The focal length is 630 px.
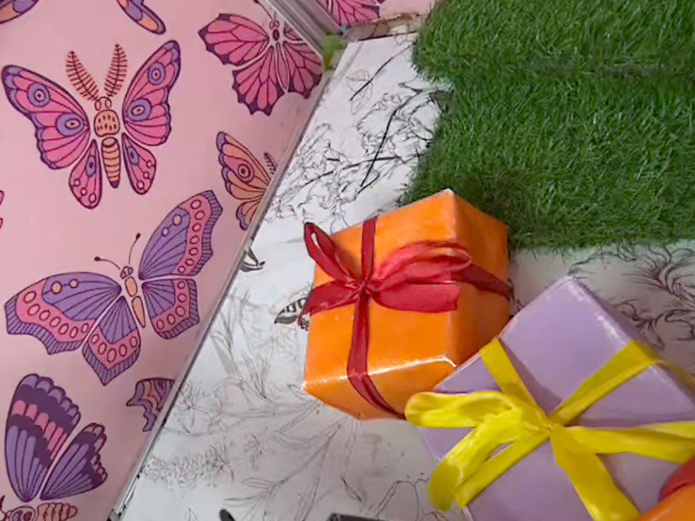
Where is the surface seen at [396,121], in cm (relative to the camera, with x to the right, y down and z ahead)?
(4.4, -13.6, 69.5)

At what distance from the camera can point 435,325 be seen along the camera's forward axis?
1.484 ft

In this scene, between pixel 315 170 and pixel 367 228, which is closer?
pixel 367 228

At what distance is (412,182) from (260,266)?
8.18 inches

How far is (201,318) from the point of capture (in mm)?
828

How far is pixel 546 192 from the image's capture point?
53.0 cm

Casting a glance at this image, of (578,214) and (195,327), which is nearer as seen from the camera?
(578,214)

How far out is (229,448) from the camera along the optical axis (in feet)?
2.09

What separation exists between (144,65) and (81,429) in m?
0.42

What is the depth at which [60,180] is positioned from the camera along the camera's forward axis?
67.0cm

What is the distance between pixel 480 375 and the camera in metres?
0.42

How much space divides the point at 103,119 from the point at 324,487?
448 millimetres

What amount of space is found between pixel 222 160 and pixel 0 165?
11.09 inches

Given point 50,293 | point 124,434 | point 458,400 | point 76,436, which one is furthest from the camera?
point 124,434

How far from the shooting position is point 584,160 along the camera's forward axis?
52.3cm

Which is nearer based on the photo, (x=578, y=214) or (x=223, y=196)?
(x=578, y=214)

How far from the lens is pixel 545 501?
0.36m

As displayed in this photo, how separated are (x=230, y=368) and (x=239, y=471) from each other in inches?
4.48

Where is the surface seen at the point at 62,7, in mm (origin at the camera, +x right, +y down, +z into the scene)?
(-311, -258, 645)

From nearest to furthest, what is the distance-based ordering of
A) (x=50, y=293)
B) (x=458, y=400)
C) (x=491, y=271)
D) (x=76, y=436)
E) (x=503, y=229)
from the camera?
1. (x=458, y=400)
2. (x=491, y=271)
3. (x=503, y=229)
4. (x=50, y=293)
5. (x=76, y=436)

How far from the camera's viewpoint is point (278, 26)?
0.84 m

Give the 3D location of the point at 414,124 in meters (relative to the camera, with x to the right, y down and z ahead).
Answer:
(0.061, -0.129, 0.678)

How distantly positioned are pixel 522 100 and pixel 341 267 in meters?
0.21
